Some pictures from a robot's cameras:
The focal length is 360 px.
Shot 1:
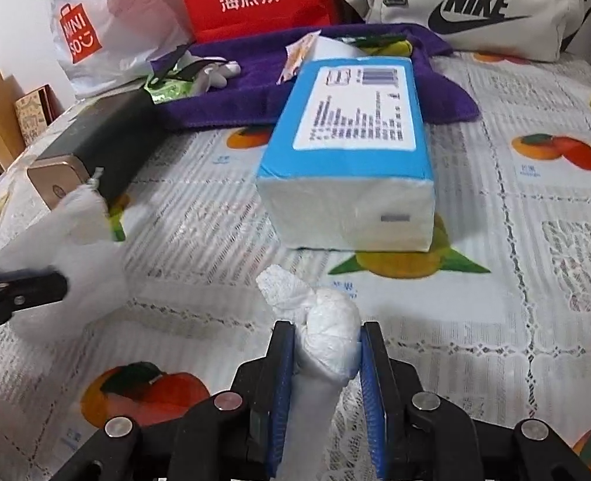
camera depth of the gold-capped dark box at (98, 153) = 260 millimetres
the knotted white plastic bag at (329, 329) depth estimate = 112 millimetres
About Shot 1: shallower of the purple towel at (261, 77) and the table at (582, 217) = The table
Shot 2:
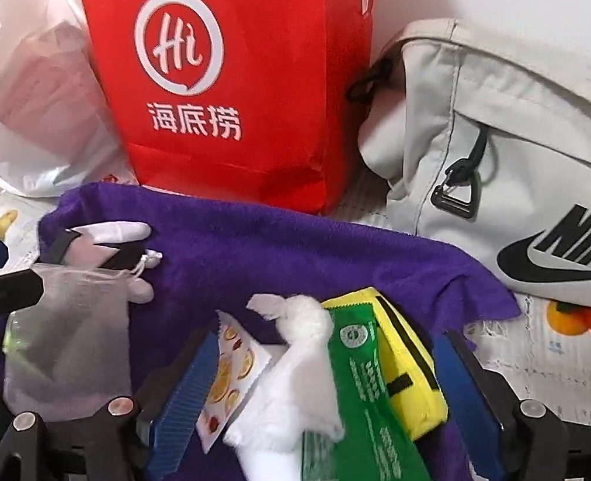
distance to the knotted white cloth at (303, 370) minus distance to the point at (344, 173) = -147 millimetres
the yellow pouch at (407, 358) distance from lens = 184 millimetres
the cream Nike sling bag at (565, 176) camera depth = 176 millimetres
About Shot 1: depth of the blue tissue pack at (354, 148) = 177 millimetres
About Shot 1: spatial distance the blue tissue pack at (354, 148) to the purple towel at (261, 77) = 283 millimetres
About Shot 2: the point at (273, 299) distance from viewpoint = 197 millimetres
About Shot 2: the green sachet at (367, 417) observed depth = 150 millimetres
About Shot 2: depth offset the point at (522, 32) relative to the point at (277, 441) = 95 millimetres
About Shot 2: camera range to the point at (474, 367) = 83 millimetres
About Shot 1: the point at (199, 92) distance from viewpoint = 366 millimetres
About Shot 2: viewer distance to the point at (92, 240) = 262 millimetres
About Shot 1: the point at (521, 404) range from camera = 124 millimetres
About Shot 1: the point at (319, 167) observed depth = 172 millimetres
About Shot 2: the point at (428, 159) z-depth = 234 millimetres
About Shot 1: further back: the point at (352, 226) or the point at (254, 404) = The point at (352, 226)
